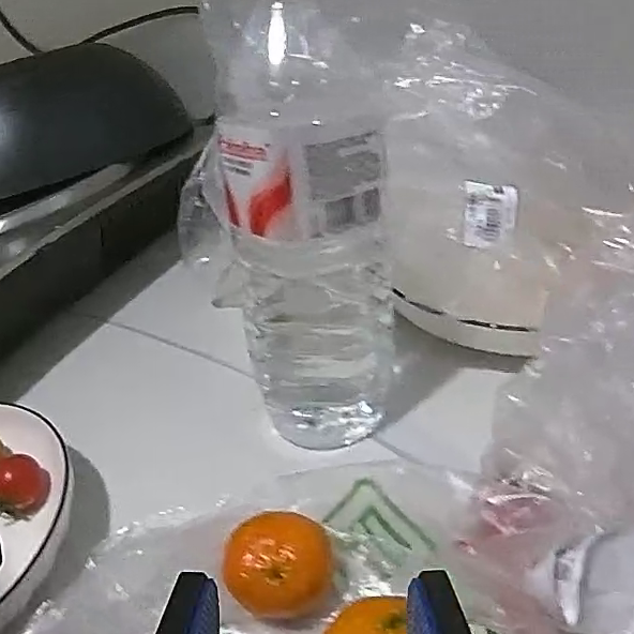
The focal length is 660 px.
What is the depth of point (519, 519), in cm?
20.5
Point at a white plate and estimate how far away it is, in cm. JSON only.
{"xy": [8, 597], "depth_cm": 22.4}
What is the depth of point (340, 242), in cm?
25.5
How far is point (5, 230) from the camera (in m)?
0.405
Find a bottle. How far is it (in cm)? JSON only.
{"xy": [299, 137], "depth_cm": 22.6}
